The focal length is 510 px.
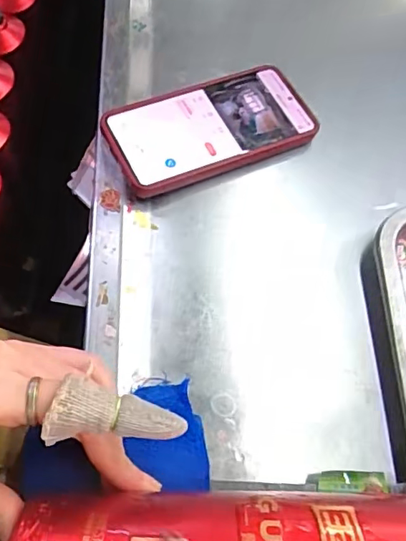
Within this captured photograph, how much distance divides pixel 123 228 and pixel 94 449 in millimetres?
197

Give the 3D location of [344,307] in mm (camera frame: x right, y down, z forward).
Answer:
(345, 99, 1376)

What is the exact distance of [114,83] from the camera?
0.453 metres

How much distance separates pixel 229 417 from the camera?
1.112 feet

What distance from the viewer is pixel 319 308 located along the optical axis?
141.4cm

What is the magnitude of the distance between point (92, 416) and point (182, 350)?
0.154 m

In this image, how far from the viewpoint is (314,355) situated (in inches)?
56.04

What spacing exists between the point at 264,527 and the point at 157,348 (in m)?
0.169

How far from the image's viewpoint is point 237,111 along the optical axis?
1.457 feet

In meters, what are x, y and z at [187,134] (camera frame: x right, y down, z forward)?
(-0.016, -0.107, 0.421)

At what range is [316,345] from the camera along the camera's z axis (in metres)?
1.434

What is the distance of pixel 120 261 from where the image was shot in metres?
0.369

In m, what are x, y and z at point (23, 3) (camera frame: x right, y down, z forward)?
(-0.269, -0.395, 0.748)

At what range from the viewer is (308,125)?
44.9cm

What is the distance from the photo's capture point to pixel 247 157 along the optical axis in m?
0.428

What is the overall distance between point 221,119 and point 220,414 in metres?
0.237
